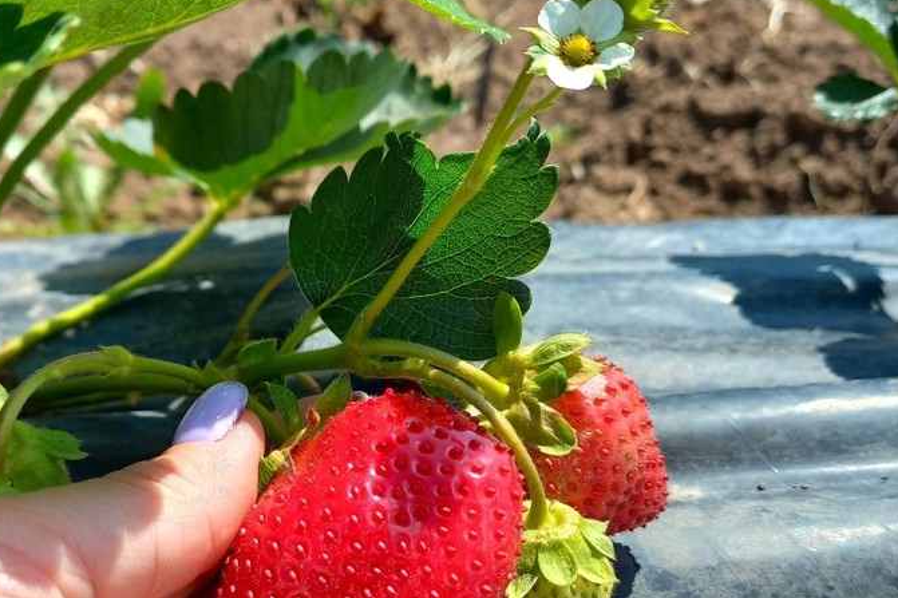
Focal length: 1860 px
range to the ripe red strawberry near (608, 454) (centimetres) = 31.0
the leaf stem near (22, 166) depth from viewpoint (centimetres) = 39.6
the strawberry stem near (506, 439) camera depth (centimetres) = 29.2
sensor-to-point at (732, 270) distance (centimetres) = 47.0
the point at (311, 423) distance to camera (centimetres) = 30.6
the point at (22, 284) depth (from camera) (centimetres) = 48.8
